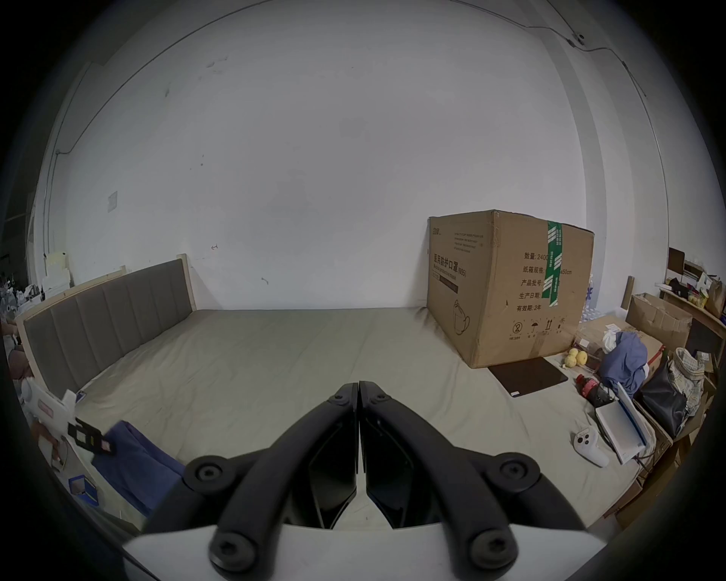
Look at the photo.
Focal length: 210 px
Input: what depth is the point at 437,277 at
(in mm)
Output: 1002
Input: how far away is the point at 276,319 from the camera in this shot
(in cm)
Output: 103.1
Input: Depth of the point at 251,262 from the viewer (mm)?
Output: 1129
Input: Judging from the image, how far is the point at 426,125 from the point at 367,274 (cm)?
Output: 91.2
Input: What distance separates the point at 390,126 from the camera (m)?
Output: 0.920
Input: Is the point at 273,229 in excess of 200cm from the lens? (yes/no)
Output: No
